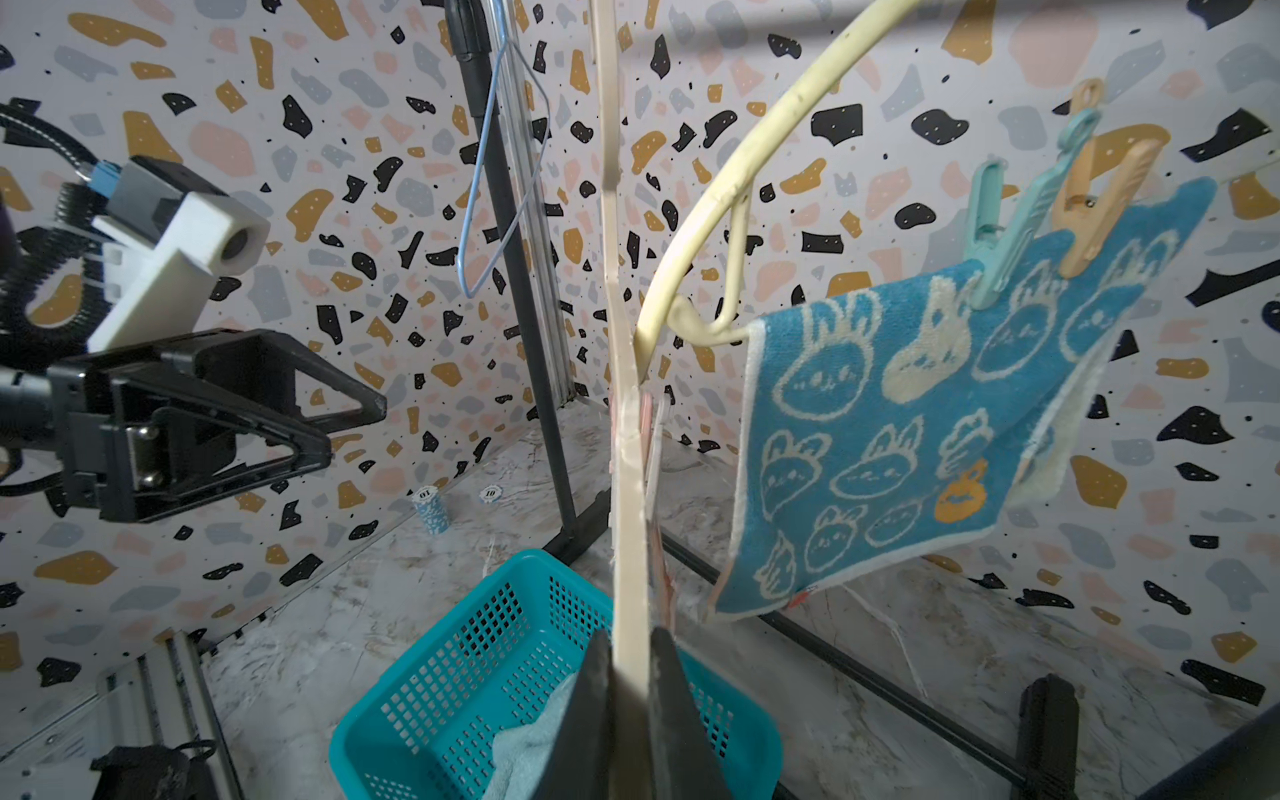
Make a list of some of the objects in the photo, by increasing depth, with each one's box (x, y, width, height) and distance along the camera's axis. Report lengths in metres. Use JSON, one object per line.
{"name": "black metal clothes rack", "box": [441, 0, 638, 800], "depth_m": 0.408}
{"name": "teal plastic basket", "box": [329, 550, 453, 250], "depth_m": 0.488}

